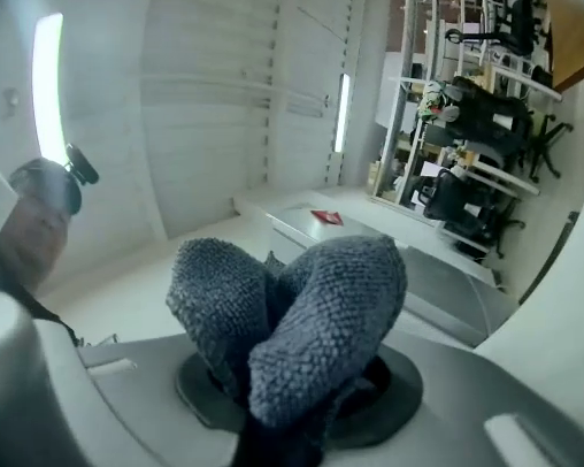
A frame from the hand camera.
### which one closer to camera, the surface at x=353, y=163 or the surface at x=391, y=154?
surface at x=391, y=154

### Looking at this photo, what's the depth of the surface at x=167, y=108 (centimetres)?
119

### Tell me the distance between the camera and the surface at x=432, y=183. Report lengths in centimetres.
126

